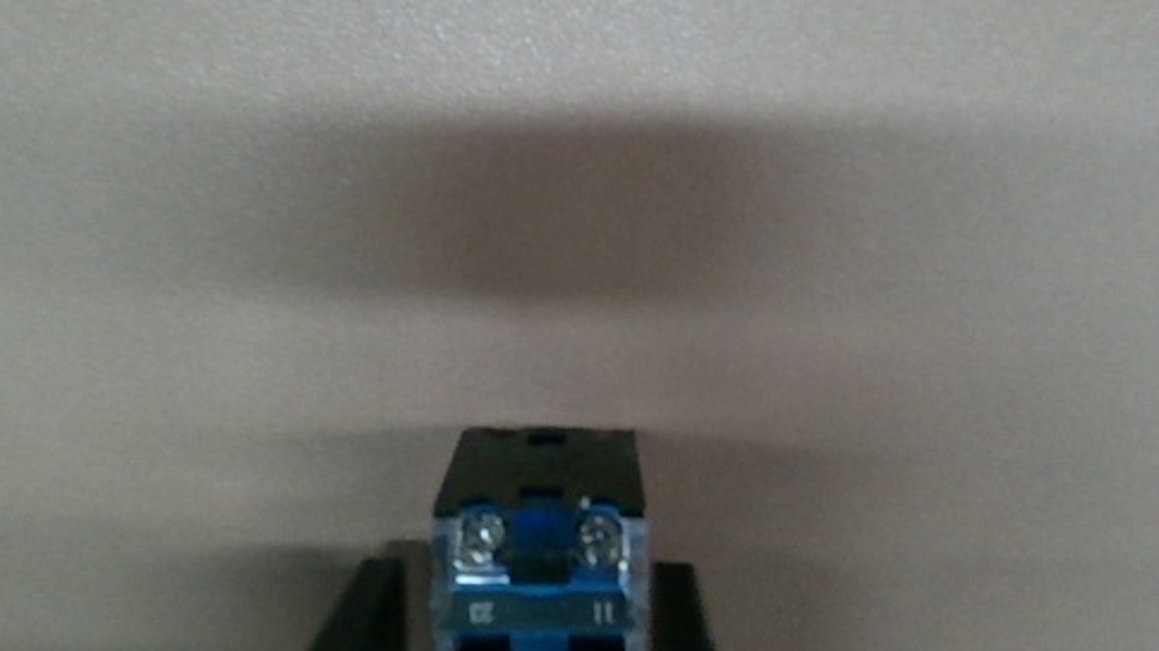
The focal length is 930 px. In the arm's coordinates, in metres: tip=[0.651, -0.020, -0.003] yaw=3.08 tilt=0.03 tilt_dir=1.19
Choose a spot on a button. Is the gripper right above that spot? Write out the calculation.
Button: at (539, 601)
Spot straight below the gripper: (531, 618)
Gap right in the image ≈ 0.005 m
Gap up in the image ≈ 0.022 m
Image right, in the arm's axes = (cos(yaw), sin(yaw)) = (cos(3.08), sin(3.08)) = (-0.998, 0.062)
Image up, in the arm's axes = (-sin(yaw), cos(yaw)) = (-0.062, -0.998)
Move = gap right × image right + gap up × image up = 0.005 × (-0.998, 0.062) + 0.022 × (-0.062, -0.998) = (-0.006, -0.022) m
Goal = tip + move = (0.651, -0.020) + (-0.006, -0.022) = (0.645, -0.042) m
Distance to move = √((-0.006)² + (-0.022)²) = 0.023 m
Lined up (within 0.02 m)? 0.023 ≥ 0.02, so no
